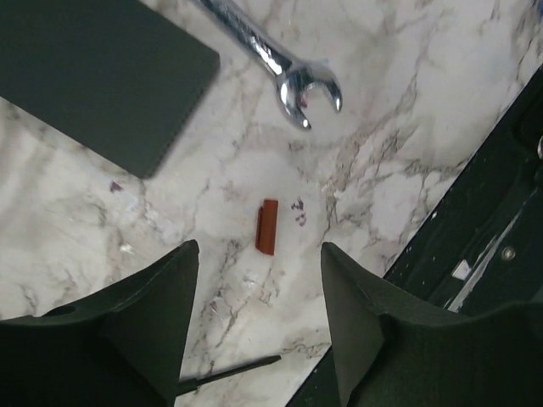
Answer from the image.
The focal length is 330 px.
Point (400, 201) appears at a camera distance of 271mm.
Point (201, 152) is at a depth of 247mm.
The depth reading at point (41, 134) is 232mm.
